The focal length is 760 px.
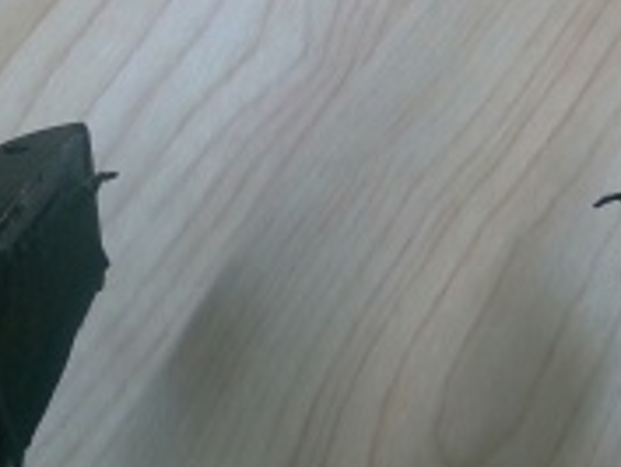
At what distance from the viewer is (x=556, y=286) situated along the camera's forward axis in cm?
12.0

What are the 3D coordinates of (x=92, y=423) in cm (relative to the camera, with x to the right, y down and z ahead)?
(-3.4, 2.9, 12.0)

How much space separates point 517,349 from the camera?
11.8cm

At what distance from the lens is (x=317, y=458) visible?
0.380 feet

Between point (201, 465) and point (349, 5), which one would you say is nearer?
point (201, 465)

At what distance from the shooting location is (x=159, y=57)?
0.448ft

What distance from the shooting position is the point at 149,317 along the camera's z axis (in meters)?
0.124

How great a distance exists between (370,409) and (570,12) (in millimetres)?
77

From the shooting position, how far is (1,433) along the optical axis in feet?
0.242

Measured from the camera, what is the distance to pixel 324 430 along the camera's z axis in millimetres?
117

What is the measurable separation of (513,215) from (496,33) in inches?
1.34

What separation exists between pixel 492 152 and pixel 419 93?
0.054 feet

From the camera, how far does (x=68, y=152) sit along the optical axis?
3.65 inches

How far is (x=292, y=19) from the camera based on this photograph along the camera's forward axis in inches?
5.40

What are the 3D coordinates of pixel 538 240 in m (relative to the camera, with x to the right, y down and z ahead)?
(0.036, 0.001, 0.122)

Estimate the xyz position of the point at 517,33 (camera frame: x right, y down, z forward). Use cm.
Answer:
(3.7, -3.6, 13.3)

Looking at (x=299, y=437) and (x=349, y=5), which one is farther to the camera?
(x=349, y=5)

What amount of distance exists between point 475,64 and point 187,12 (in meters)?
0.053

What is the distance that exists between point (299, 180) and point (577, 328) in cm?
5.0

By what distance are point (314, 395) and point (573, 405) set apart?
3.9cm
